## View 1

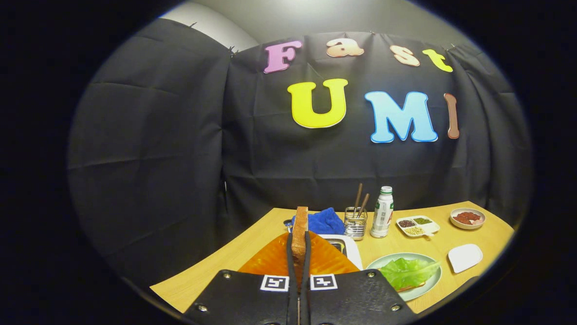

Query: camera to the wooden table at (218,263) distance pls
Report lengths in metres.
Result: 0.328 meters
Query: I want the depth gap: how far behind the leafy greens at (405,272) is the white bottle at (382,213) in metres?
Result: 0.213 meters
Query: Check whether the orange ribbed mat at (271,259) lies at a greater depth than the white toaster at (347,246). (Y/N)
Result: N
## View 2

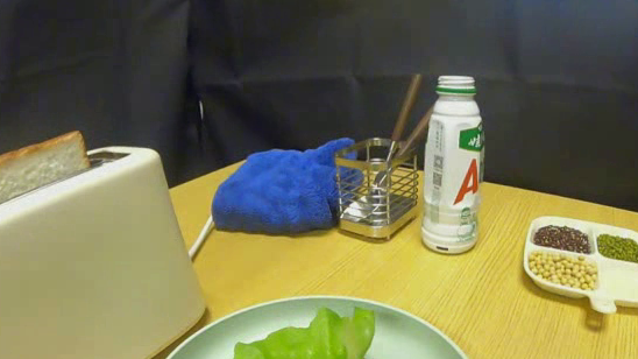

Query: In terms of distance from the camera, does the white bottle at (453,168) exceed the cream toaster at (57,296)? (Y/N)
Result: Y
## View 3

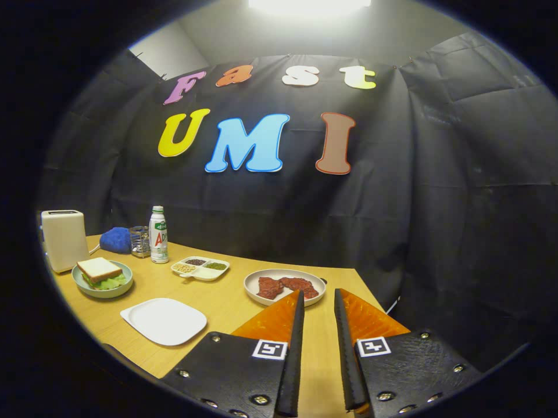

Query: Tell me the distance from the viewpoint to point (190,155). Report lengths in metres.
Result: 0.805 meters
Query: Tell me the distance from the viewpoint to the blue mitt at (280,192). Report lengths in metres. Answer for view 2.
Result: 0.461 meters
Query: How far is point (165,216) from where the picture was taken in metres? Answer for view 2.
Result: 0.254 meters
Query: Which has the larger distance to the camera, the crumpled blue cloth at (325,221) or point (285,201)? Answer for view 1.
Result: point (285,201)
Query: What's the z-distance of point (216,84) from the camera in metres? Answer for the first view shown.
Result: 0.873 meters
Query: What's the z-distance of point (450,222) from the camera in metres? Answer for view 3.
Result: 0.455 meters
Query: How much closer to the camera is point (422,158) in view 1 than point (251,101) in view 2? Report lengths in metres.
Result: 0.354 meters
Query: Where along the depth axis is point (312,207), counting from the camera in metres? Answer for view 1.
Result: 0.771 meters
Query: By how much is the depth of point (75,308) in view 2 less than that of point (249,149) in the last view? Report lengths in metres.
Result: 0.551 meters
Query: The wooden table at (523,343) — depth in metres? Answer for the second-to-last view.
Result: 0.238 meters
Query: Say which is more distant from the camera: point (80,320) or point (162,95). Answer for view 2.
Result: point (162,95)
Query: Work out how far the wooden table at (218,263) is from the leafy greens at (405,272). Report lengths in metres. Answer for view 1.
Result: 0.492 meters
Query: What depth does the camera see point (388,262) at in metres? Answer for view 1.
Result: 0.265 meters
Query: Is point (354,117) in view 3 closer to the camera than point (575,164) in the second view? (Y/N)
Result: N
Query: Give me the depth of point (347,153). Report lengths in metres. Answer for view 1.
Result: 0.702 meters
